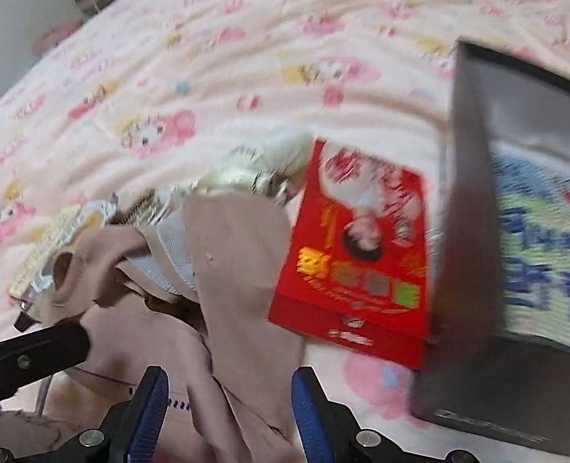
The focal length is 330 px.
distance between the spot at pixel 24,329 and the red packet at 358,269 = 26.5 cm
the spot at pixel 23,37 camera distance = 136.3 cm
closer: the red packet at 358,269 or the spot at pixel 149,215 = The red packet at 358,269
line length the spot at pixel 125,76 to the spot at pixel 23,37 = 191.1 cm
